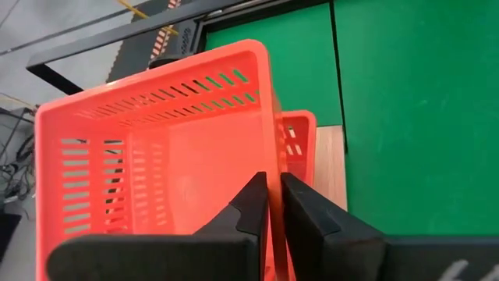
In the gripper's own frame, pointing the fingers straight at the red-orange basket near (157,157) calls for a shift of 8.7 cm to the left and 2.5 cm down.
